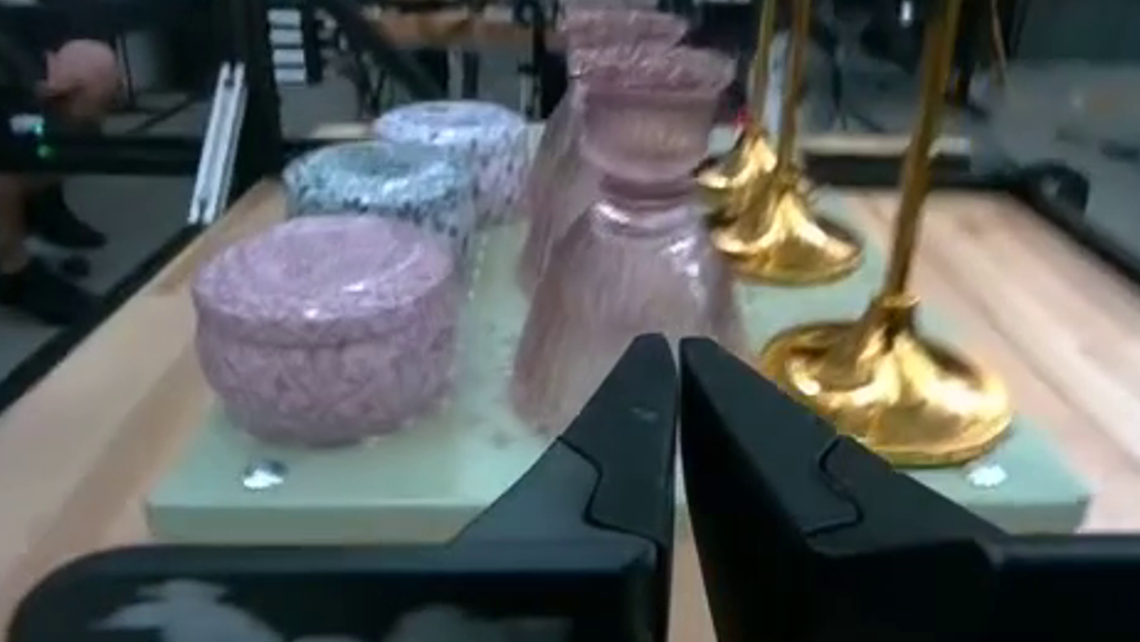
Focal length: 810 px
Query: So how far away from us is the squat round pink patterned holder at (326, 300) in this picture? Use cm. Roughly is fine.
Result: 18 centimetres.
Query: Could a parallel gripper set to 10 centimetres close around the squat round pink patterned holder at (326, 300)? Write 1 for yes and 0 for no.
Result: 1
